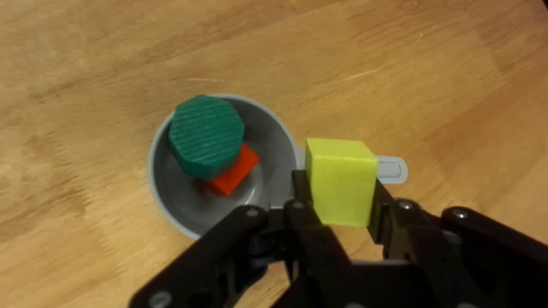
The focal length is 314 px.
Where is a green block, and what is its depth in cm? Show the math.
Position in the image: (205, 132)
Edges: (174, 154), (239, 115)
Apparent size = sqrt((239 - 174)**2 + (154 - 115)**2) = 76 px
Real size ~ 4.0 cm
Distance from the camera = focal length * real size / apparent size = 314 * 4.0 / 76 = 16.5 cm
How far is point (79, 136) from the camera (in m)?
0.207
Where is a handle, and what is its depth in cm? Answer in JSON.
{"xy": [391, 170], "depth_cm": 21.6}
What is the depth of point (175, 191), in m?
0.216
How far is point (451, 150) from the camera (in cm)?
31.2
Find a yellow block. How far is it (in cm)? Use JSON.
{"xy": [342, 188], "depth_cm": 14.6}
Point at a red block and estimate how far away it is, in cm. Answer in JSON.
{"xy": [237, 170], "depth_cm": 20.0}
